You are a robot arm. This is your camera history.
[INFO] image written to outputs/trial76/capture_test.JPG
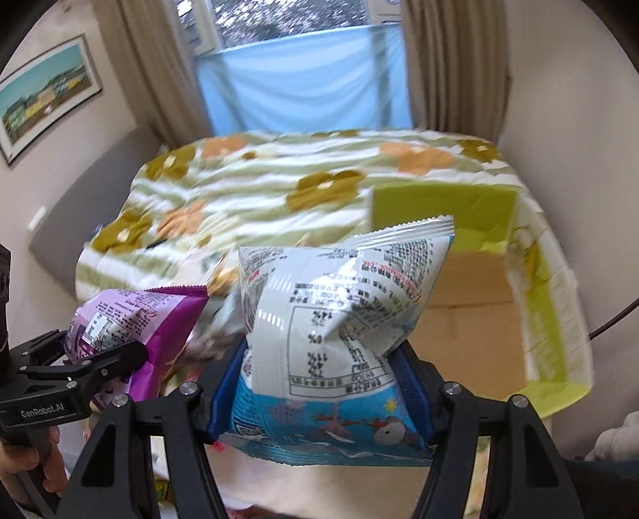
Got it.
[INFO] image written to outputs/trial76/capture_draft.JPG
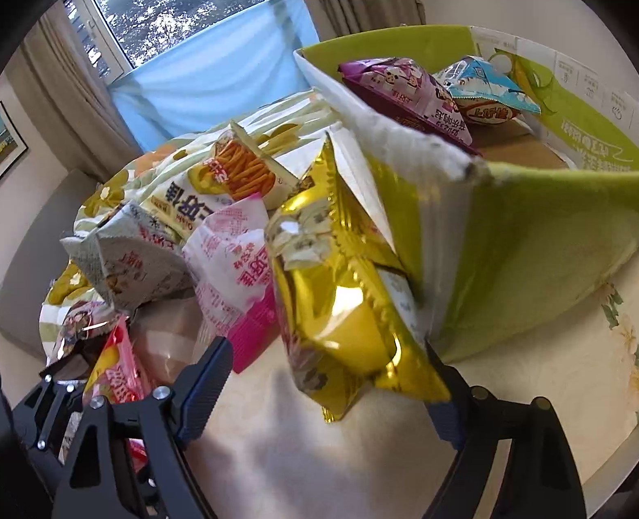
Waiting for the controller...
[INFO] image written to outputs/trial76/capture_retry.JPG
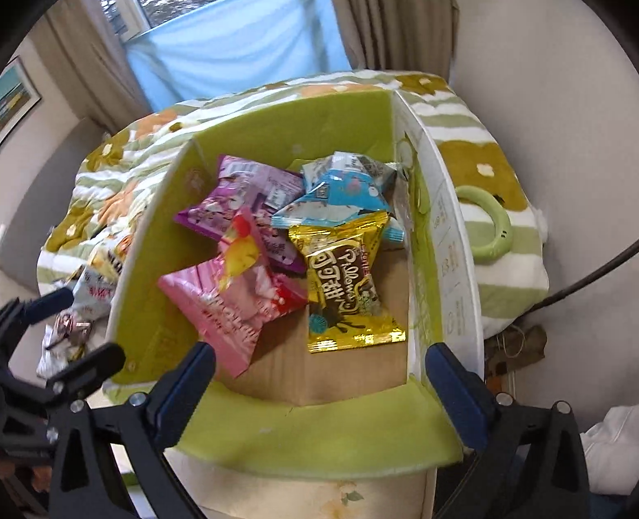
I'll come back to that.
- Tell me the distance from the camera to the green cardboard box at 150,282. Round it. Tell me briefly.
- That's 8 inches.
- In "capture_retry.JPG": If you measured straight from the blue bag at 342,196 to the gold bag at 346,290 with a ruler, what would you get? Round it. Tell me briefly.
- It comes to 3 inches.
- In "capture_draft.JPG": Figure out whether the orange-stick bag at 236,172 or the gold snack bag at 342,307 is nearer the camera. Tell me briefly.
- The gold snack bag, by the look of it.
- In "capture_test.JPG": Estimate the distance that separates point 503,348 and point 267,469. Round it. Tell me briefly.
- roughly 14 inches
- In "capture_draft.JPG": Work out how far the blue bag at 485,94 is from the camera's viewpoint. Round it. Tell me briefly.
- It's about 6 inches away.
